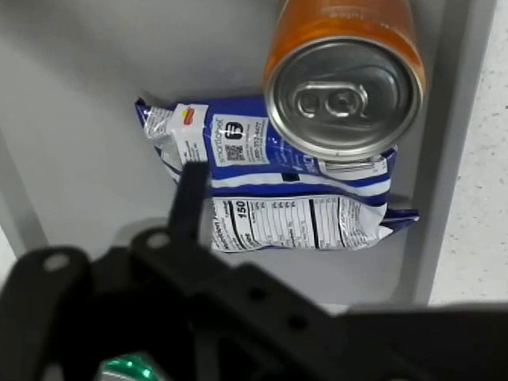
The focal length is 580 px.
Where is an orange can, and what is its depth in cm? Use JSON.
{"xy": [345, 69], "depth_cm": 18.4}
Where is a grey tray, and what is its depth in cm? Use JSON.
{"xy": [128, 2], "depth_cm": 29.9}
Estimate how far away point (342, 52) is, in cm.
18.2
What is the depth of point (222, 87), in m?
0.324
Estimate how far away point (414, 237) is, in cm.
37.4
